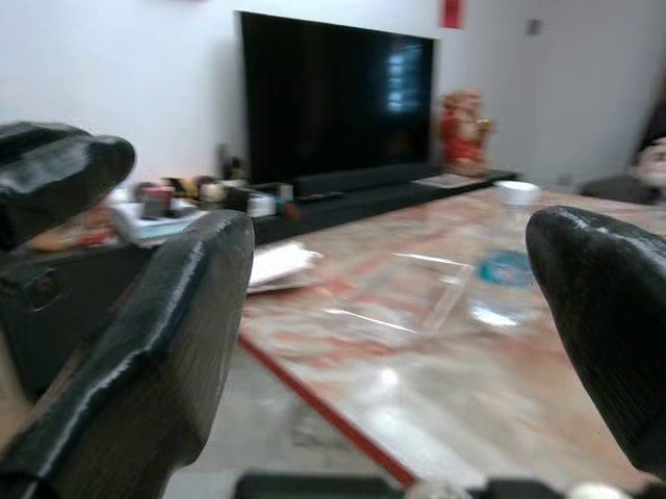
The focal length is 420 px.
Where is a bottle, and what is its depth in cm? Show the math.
Position in the image: (505, 260)
Edge pixels: (501, 331), (506, 182)
Apparent size = sqrt((506 - 501)**2 + (331 - 182)**2) = 149 px
Real size ~ 14.1 cm
Depth = focal length * real size / apparent size = 420 * 14.1 / 149 = 39.7 cm
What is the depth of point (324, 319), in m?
0.417
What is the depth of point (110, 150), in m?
0.158
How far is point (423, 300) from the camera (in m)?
0.455
